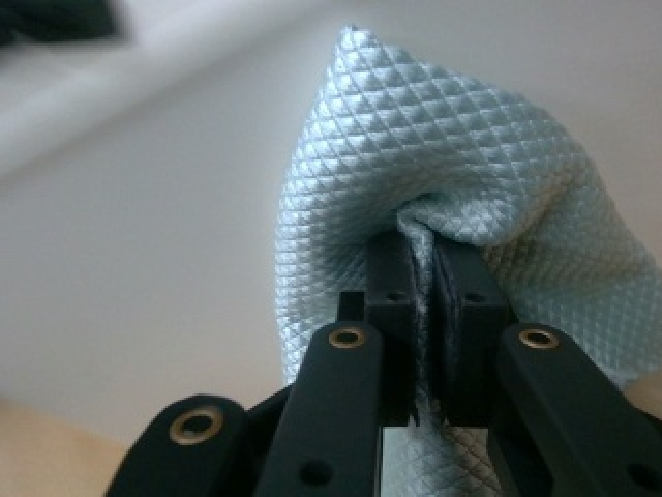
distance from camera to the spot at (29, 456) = 273 millimeters.
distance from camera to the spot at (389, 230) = 103 millimeters.
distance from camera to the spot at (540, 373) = 60 millimeters.
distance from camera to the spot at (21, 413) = 307 millimeters.
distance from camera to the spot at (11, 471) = 273 millimeters.
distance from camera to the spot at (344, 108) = 83 millimeters.
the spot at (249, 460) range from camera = 62 millimeters.
